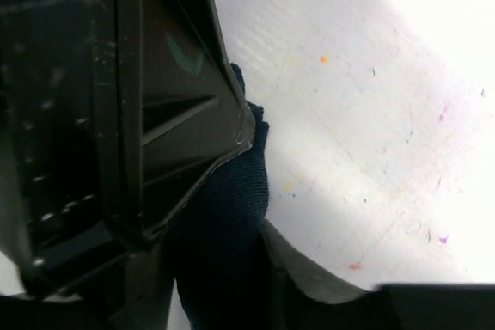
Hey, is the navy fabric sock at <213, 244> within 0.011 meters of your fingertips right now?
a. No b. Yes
a
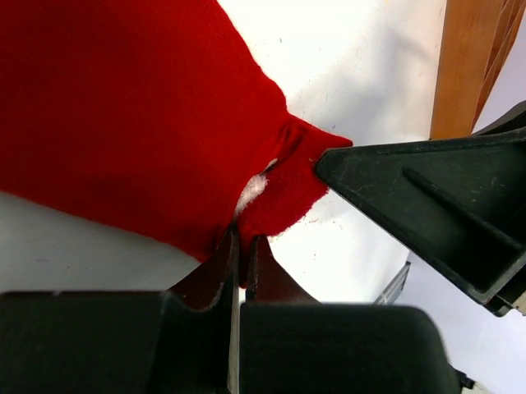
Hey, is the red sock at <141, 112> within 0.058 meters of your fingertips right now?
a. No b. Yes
a
